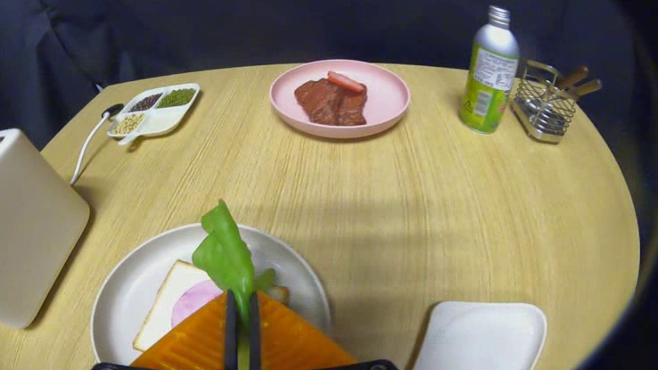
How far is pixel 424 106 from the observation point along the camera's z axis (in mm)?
435

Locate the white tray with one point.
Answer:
(477, 357)

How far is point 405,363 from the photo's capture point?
0.627 feet

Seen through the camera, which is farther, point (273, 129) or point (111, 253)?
point (273, 129)

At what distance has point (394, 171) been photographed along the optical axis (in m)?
0.340

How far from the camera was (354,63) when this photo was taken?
0.479 m

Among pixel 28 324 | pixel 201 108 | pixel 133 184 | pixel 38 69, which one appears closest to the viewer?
pixel 28 324

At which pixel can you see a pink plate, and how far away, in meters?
(392, 99), 0.429 meters

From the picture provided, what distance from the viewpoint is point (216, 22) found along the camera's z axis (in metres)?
0.575

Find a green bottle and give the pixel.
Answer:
(489, 72)

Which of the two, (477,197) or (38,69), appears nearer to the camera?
(477,197)

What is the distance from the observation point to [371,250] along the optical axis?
0.883ft

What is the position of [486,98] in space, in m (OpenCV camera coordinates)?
(0.221, -0.124, 0.337)

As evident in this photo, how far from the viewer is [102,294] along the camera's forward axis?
0.186 meters

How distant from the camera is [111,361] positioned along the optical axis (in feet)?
0.487

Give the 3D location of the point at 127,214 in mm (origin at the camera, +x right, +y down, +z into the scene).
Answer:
(-243, 45, 297)

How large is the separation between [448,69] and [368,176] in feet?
1.281

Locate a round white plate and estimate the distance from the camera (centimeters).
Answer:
(116,299), 19.6 centimeters

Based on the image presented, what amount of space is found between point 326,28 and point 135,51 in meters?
0.623

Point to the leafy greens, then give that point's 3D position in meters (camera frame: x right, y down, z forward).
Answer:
[226,256], at (-0.055, 0.046, 0.149)

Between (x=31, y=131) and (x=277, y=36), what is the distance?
2.965ft

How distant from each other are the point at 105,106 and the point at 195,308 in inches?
23.86

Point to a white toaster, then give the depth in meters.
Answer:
(5,229), 0.144 meters
